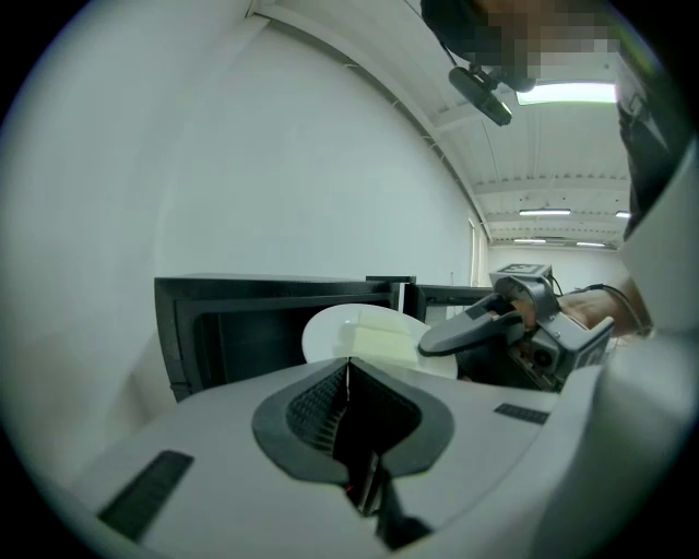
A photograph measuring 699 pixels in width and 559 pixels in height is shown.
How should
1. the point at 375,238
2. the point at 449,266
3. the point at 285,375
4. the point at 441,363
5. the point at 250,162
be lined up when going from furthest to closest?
the point at 449,266, the point at 375,238, the point at 250,162, the point at 441,363, the point at 285,375

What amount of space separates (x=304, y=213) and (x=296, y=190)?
0.114m

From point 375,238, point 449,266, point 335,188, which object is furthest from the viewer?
point 449,266

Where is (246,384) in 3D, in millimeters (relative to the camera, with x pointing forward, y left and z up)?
(64, 49, -51)

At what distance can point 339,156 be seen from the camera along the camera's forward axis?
2.701 feet

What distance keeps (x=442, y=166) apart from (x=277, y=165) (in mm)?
2283

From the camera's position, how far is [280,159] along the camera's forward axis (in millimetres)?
620

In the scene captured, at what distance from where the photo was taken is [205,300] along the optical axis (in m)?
0.129

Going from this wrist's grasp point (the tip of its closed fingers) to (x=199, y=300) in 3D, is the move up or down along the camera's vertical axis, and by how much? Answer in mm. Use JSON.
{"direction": "up", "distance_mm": 32}

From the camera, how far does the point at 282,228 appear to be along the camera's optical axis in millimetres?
668

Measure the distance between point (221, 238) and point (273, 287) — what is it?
21.17 inches

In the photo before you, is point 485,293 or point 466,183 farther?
point 466,183

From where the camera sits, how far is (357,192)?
927mm

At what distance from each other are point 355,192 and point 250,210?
0.599 meters

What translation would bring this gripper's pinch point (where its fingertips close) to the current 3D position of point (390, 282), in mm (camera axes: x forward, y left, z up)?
(203, -71, 45)

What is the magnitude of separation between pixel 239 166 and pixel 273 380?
2.551 feet

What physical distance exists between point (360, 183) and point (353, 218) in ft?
0.811

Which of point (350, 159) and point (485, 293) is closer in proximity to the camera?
point (485, 293)

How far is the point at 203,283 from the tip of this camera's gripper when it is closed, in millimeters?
156

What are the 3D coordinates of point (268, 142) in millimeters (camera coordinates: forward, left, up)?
(570, 362, 606)

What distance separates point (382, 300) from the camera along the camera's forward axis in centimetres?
29.9

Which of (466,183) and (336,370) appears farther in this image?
(466,183)

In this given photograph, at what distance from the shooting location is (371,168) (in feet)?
3.263

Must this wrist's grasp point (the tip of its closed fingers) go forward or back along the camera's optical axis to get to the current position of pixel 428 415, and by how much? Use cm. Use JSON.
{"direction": "back", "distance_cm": 6.4}

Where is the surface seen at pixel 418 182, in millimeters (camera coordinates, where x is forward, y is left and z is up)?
(1400, -671, 922)

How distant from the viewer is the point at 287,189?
0.664 meters

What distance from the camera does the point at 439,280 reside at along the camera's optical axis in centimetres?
179.9
